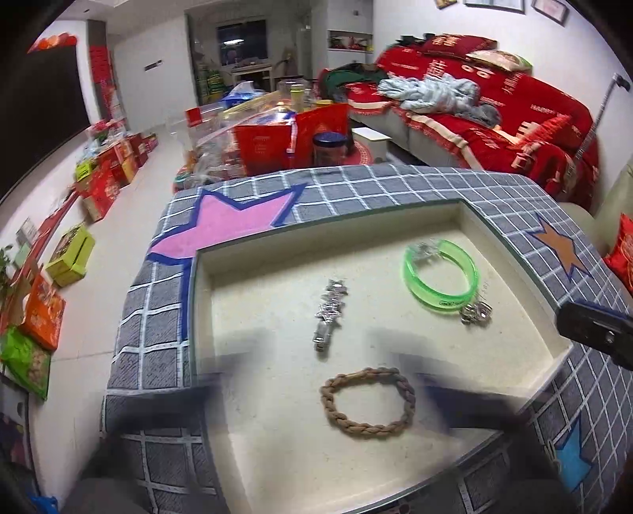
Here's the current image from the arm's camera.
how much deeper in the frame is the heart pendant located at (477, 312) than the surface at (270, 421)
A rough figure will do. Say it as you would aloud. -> four centimetres
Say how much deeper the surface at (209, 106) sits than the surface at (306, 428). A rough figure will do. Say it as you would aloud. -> forty-six centimetres
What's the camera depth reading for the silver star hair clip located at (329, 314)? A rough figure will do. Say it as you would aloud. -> nineteen centimetres
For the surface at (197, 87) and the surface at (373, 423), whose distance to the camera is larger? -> the surface at (197, 87)
